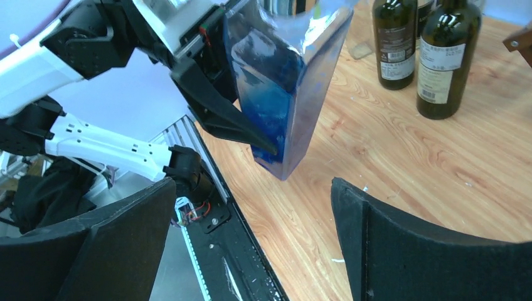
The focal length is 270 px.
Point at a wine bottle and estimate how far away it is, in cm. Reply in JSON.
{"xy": [449, 36], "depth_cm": 37.7}
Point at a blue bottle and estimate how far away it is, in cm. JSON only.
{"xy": [283, 43], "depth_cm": 16.1}
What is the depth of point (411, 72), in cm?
55.7
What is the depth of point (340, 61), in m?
0.710
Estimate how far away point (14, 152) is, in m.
0.422
